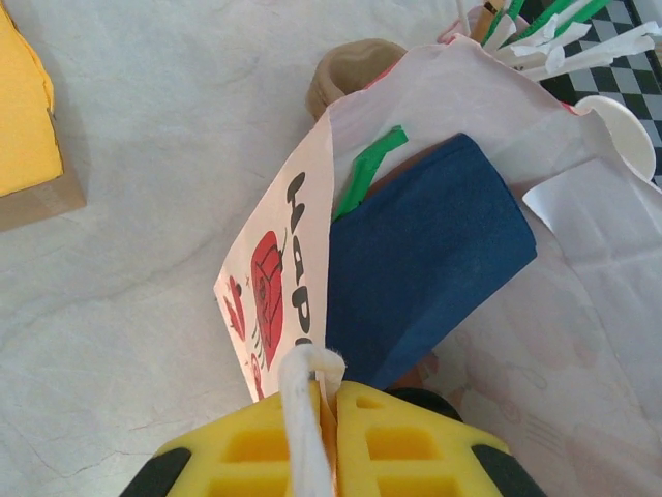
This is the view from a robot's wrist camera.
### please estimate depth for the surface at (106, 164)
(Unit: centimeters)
36

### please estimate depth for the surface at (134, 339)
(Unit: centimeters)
32

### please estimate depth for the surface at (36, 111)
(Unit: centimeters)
32

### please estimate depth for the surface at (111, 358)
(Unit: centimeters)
32

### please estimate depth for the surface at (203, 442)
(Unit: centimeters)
6

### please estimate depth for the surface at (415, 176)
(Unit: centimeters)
18

